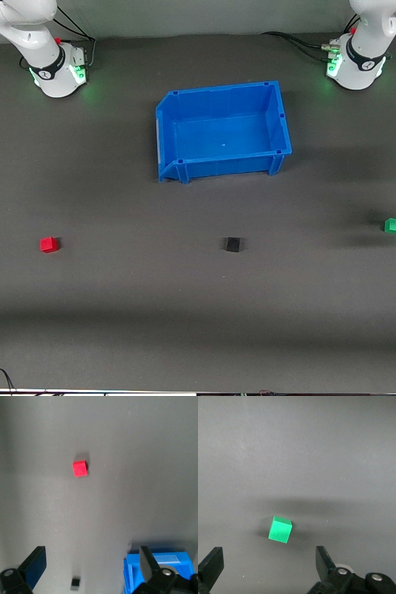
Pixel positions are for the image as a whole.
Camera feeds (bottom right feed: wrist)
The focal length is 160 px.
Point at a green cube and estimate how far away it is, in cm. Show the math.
Position in the image: (280, 529)
Edges: (277, 541), (283, 518)
Span in the image = sqrt((283 - 277)^2 + (541 - 518)^2) = 24 px
Actual span ≈ 4.3 cm
Distance = focal length * actual span / span in the image = 160 * 4.3 / 24 = 28.7 cm
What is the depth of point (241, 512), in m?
0.310
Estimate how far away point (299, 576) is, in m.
0.332
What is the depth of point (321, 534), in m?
0.320
